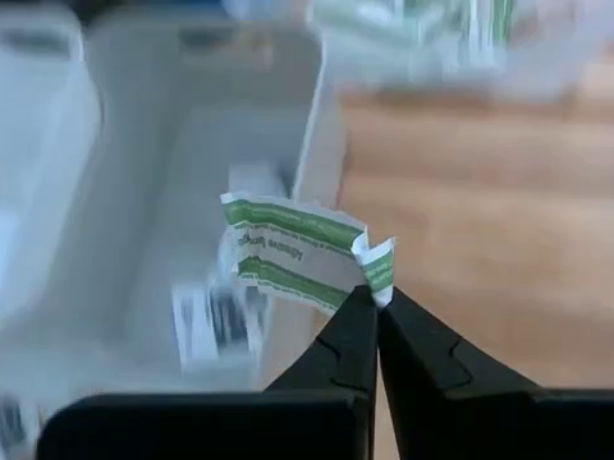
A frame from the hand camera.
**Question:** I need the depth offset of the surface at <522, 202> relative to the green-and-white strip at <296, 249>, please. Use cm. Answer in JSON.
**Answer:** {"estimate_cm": 10.4}

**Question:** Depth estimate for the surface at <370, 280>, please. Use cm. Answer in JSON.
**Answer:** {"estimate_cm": 9.5}

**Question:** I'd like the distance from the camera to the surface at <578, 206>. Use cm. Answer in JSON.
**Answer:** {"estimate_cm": 21.2}

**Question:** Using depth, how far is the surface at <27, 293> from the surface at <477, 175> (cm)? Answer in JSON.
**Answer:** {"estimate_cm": 24.8}

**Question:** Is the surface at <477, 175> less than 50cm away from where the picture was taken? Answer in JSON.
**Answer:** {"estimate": true}

